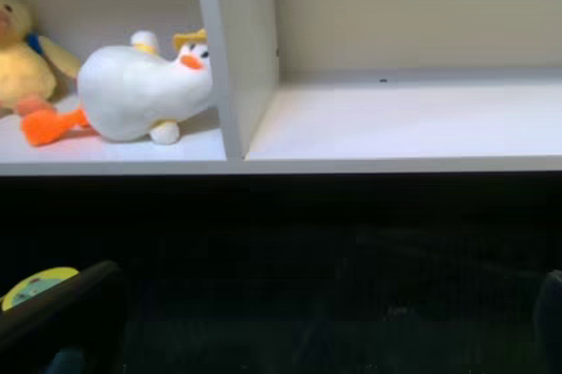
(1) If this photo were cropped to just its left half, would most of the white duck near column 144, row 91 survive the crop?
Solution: yes
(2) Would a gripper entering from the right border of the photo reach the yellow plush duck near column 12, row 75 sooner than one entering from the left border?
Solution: no
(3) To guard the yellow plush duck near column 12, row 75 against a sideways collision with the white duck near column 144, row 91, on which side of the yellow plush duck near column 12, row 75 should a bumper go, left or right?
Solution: right
